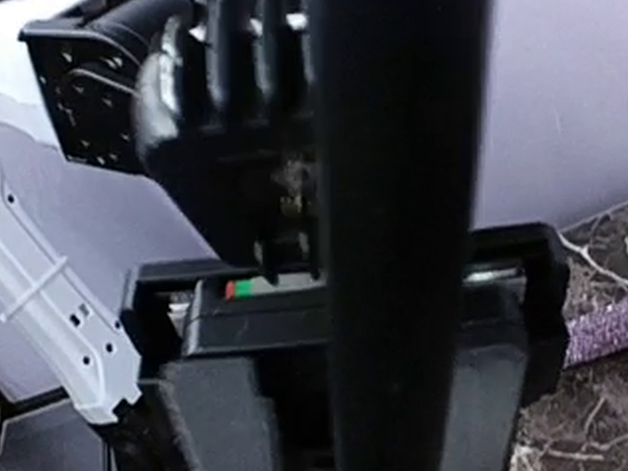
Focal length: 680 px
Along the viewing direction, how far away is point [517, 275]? Approx. 15 centimetres.
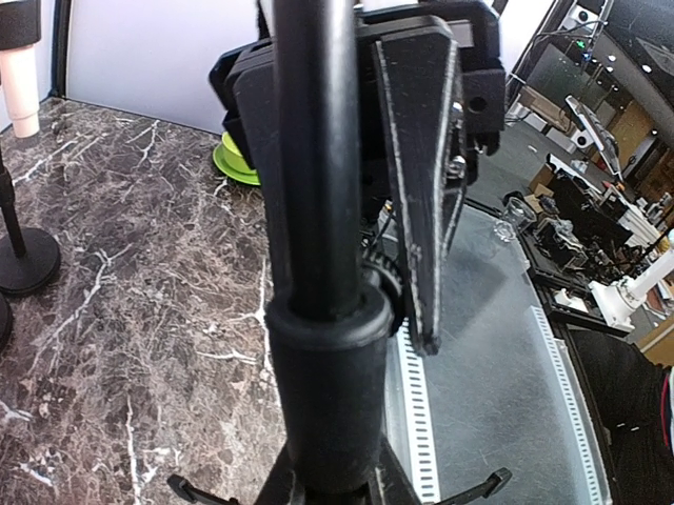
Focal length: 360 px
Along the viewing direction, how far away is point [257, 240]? Approx. 55 centimetres.
